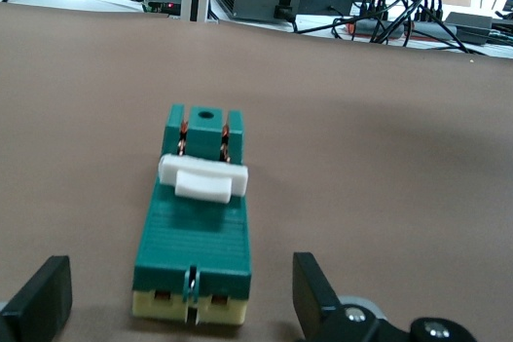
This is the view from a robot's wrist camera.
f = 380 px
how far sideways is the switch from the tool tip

0.005 m right or so.

